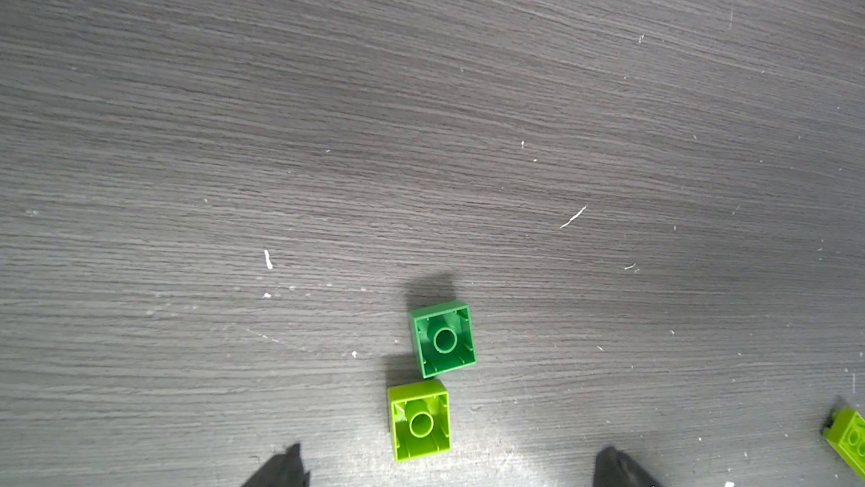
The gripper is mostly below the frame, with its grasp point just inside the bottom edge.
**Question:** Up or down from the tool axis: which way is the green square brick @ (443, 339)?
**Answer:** Move the gripper down.

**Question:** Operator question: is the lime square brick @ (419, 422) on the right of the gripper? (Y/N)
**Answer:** N

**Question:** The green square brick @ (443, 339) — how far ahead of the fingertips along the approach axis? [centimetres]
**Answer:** 11.2 cm ahead.

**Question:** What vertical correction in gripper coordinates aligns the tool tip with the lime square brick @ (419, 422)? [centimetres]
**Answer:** Move 8.3 cm down.

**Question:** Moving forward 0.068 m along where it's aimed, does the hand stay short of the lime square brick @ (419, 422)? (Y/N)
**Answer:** Y

